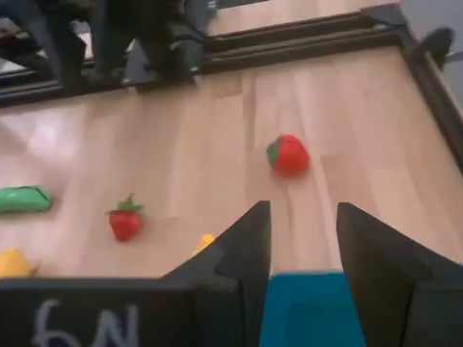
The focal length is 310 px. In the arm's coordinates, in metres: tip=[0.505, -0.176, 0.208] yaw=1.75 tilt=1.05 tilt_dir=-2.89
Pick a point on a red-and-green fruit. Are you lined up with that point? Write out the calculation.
Red-and-green fruit: pixel (288, 153)
Where the gripper would land if lowered vertically: (316, 346)
Offset right in the image ~ -0.014 m
Offset up in the image ~ 0.180 m
Image right, in the arm's axes = (cos(yaw), sin(yaw)) = (cos(1.75), sin(1.75)) = (-0.178, 0.984)
Image up, in the arm's axes = (-sin(yaw), cos(yaw)) = (-0.984, -0.178)
Move = offset right * image right + offset up * image up = -0.014 * (-0.178, 0.984) + 0.180 * (-0.984, -0.178) = (-0.175, -0.046) m
New position = tip + move = (0.505, -0.176) + (-0.175, -0.046) = (0.330, -0.222) m
Distance to move = sqrt((-0.175)**2 + (-0.046)**2) = 0.181 m
Lined up (within 0.02 m)? 0.181 >= 0.02, so no
